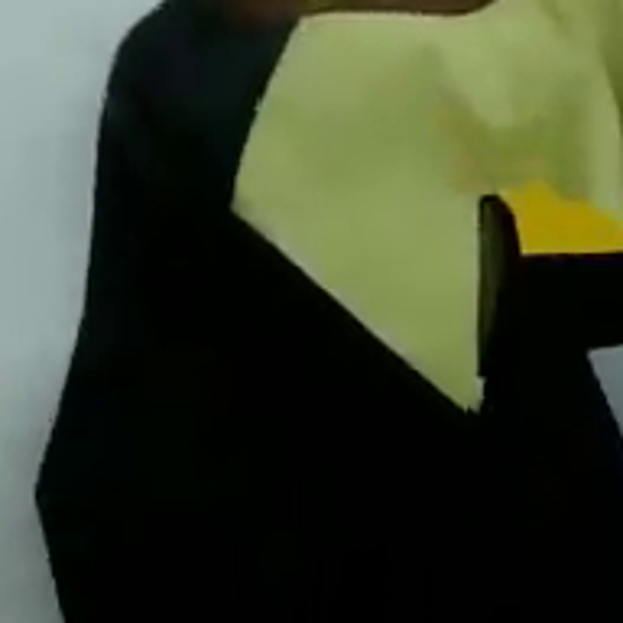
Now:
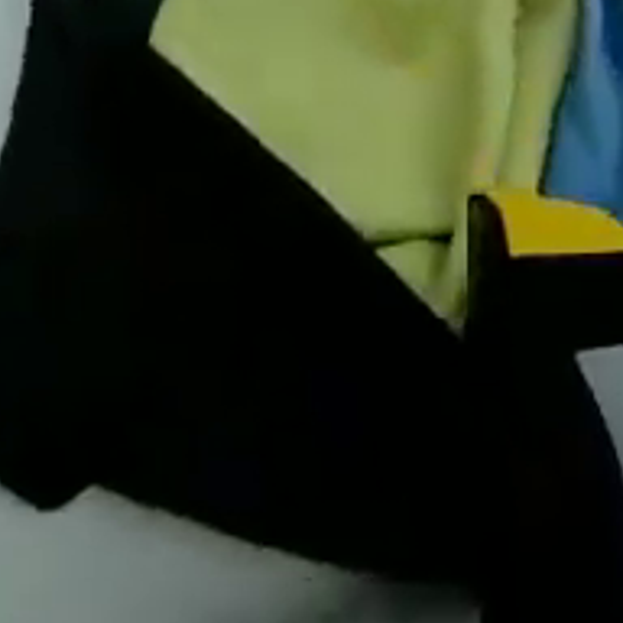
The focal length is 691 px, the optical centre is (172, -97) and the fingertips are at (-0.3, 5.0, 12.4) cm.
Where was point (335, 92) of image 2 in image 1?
[433, 243]
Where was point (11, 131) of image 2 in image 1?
[87, 300]
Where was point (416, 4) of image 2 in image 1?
[513, 136]
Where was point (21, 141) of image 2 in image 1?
[96, 310]
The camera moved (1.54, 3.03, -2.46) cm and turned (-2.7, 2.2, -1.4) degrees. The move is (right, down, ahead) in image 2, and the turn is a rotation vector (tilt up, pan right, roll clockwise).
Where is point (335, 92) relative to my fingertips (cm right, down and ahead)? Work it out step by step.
In image 1: (433, 243)
Lens distortion: too large to triangulate
Depth ≈ 20.0 cm
Right of the camera ≈ 5.0 cm
Down from the camera ≈ 5.7 cm
Offset = (right, down, depth) - fingertips = (5.0, 5.7, 20.0) - (-0.3, 5.0, 12.4) = (5.3, 0.7, 7.6) cm
If I closed now, would that point be between the fingertips? no
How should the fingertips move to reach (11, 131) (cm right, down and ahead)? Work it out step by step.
In image 1: (87, 300)
Lens distortion: too large to triangulate
Depth ≈ 19.0 cm
Right of the camera ≈ -4.7 cm
Down from the camera ≈ 6.6 cm
Offset = (right, down, depth) - fingertips = (-4.7, 6.6, 19.0) - (-0.3, 5.0, 12.4) = (-4.4, 1.6, 6.6) cm
If I closed now, would that point be between the fingertips? no
